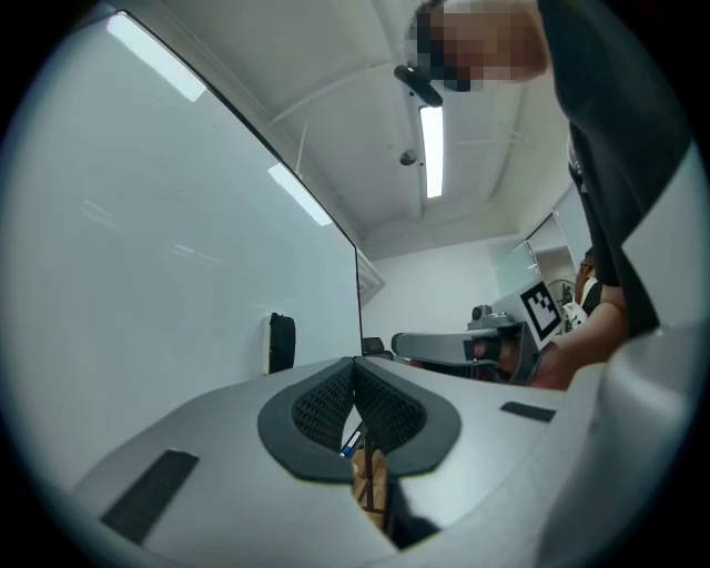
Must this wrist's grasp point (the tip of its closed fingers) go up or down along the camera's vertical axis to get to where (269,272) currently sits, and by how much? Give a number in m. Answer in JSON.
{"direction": "up", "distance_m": 0.073}

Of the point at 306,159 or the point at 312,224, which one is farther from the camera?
the point at 306,159

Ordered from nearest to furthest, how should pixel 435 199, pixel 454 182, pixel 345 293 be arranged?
pixel 345 293
pixel 454 182
pixel 435 199

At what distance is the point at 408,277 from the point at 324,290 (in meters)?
2.563

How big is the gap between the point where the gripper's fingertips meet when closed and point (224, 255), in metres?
0.276

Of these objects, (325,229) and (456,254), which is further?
(456,254)

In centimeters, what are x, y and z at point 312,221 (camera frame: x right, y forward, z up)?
(-14.4, 53.8, 20.5)

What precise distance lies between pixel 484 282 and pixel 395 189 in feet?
6.988

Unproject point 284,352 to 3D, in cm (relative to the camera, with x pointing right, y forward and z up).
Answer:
(-13.5, 29.4, -13.6)

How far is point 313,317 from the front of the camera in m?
0.461

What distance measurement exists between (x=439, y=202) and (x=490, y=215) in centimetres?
104.0

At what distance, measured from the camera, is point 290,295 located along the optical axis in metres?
0.384

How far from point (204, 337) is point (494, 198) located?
4273 millimetres

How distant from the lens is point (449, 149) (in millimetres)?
1830

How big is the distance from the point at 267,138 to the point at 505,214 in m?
3.921

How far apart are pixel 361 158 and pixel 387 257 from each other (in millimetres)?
1792

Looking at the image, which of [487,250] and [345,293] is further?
[487,250]

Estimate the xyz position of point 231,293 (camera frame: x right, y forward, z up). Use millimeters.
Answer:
(-205, 241, -19)

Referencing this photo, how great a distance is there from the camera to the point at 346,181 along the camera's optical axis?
2.344 metres

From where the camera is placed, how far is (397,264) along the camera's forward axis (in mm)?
3041

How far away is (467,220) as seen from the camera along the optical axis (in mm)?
2750

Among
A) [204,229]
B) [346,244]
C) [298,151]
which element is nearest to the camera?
[204,229]

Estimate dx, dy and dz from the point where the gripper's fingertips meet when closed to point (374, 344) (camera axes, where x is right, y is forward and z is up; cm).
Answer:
(19.3, 155.1, -59.6)

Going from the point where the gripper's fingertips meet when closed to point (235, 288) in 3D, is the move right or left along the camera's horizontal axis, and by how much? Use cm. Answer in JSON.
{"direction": "left", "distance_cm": 21.1}

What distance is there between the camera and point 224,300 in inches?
8.94

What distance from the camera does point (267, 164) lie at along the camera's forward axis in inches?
13.74

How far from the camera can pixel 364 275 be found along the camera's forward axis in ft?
8.502
